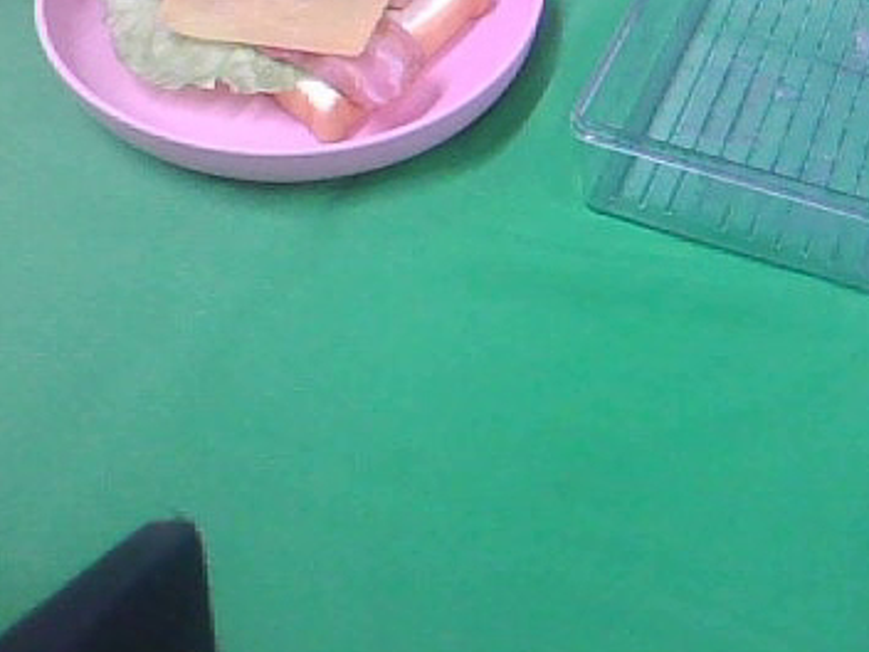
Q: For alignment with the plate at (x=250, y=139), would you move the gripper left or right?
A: left
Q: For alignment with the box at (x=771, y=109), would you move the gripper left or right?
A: right
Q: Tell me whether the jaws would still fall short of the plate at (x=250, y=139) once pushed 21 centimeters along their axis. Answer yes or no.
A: yes
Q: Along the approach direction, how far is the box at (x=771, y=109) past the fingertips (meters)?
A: about 0.400 meters
